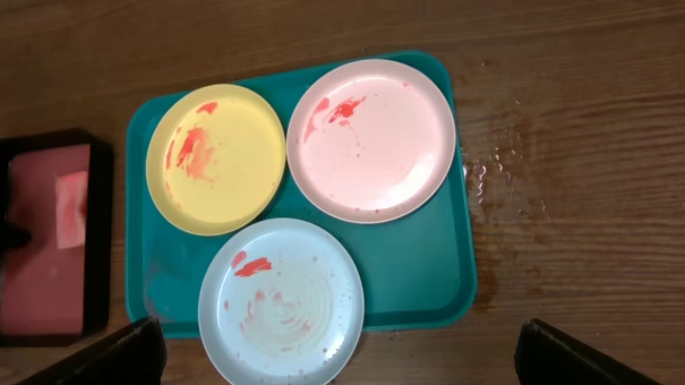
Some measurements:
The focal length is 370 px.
**Question:** find the forward offset of the white plate seen at (280, 300) from the fingertips along the approach axis
**Answer:** 10.0 in

**Question:** Along the gripper's pointing direction, how far is the fingertip plane from the yellow plate seen at (214, 159)?
**Answer:** 14.4 in

**Question:** How far does the white plate seen at (280, 300) sit to either side of the jaws?
**Answer:** Left 2.6 in

